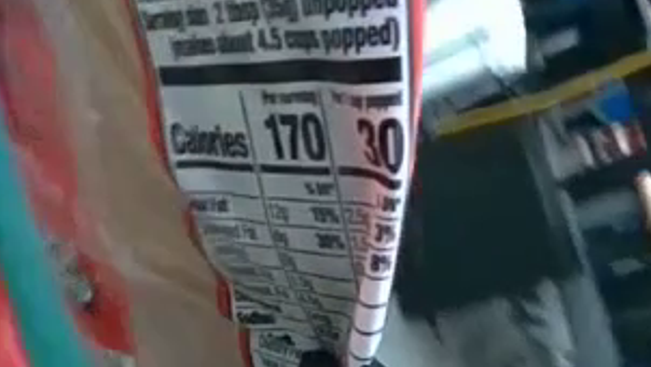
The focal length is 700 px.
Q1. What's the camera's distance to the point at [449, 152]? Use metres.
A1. 2.11 metres.

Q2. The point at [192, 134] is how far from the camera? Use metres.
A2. 0.11 metres.

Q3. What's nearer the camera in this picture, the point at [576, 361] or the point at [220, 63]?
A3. The point at [220, 63].

